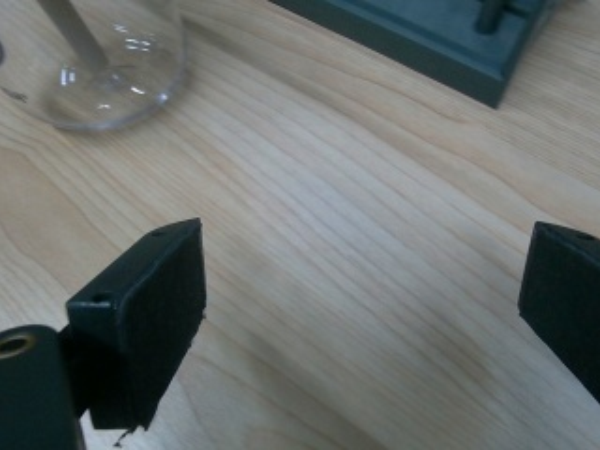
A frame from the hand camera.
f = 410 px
Which is further into the scene, pixel <334, 400> or pixel <6, 167>? Format: JSON
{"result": "pixel <6, 167>"}
Along the viewing direction, how far away is pixel <297, 227>, in mm? Format: JSON
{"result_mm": 138}
Am I right that pixel <595, 72> is closer to the camera than pixel <295, 360>, or not? Format: JSON
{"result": false}
At what distance from the camera does pixel <428, 104> appear, in mm? Format: JSON
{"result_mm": 160}
If I'm looking through this camera, how far away is pixel <494, 240>, in mm? Format: JSON
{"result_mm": 129}
